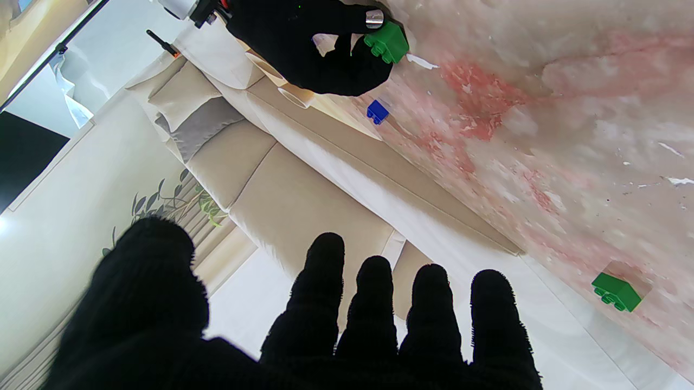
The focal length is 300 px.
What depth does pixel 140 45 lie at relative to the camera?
6.726ft

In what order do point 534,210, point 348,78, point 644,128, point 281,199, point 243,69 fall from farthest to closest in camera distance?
1. point 243,69
2. point 281,199
3. point 534,210
4. point 348,78
5. point 644,128

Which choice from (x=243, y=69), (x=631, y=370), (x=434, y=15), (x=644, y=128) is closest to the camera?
(x=644, y=128)

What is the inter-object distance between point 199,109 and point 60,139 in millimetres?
2902

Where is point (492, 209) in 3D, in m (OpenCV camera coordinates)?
(0.220, 0.015, 0.463)

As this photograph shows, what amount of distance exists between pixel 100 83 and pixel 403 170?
261.5 centimetres

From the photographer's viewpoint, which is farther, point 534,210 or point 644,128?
point 534,210

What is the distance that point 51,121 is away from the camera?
2491 mm

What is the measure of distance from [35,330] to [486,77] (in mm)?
1132

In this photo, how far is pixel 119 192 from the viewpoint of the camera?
32.00 inches

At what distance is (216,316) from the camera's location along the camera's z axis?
2.105 feet

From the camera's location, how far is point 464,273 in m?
0.526

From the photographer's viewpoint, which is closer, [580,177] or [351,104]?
[580,177]

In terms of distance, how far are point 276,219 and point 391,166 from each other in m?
0.274

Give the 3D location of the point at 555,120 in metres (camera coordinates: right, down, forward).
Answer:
(0.146, -0.057, 0.211)

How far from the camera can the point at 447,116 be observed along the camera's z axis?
12.88 inches

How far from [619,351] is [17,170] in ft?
12.508

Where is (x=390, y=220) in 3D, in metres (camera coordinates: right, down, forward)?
(0.078, 0.041, 0.583)

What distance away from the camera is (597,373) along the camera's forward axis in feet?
1.441

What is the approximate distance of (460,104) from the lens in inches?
11.39

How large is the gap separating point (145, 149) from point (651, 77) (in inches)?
40.14

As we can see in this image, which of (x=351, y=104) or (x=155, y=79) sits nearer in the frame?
(x=351, y=104)

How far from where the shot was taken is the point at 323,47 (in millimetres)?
431
